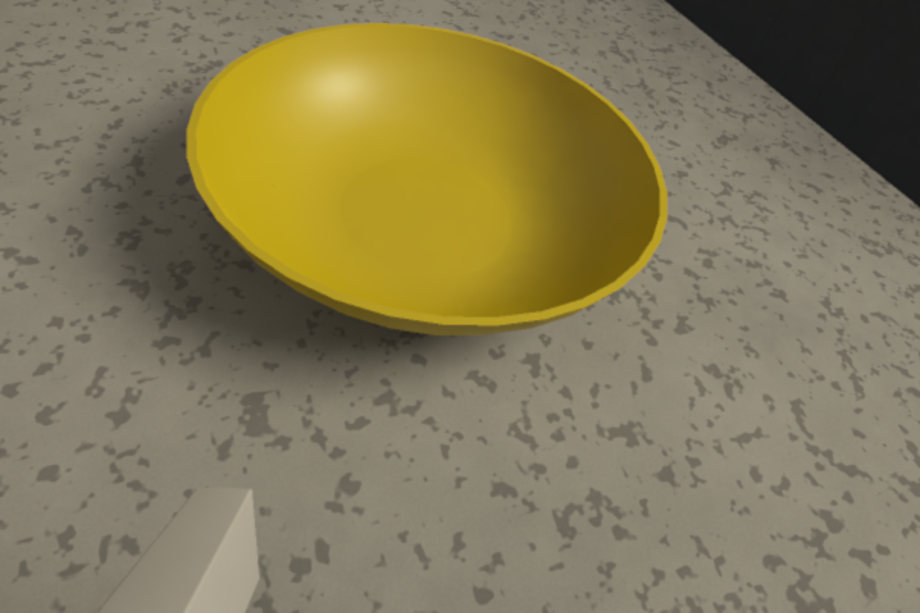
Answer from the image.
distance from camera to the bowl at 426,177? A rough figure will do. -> 29 cm
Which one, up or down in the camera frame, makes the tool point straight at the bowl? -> up
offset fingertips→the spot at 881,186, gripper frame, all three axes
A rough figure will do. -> 22 cm to the right; 0 cm up; 29 cm forward
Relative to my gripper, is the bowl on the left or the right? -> left
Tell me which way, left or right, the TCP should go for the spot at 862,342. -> right
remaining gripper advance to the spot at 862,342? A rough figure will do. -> 17 cm
